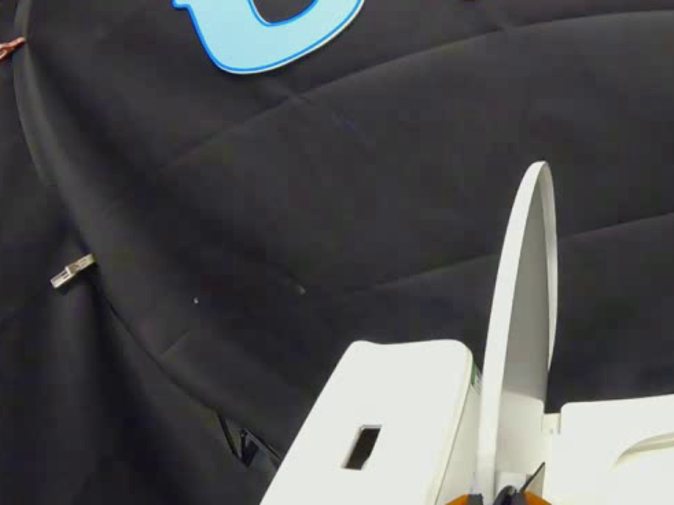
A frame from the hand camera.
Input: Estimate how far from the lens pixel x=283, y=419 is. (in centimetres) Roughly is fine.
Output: About 110 centimetres from the camera.
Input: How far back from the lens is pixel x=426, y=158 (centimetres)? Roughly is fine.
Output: About 69 centimetres from the camera.
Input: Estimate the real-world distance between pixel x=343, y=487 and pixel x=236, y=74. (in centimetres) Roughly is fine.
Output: Just about 72 centimetres.
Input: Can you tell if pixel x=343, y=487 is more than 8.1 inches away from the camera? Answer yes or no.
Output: Yes.
